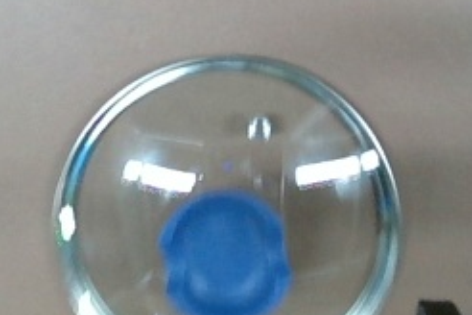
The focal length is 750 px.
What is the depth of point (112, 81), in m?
0.375
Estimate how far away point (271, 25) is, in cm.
37.4
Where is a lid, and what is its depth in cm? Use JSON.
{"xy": [227, 206], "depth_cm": 32.6}
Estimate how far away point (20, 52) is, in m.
0.374
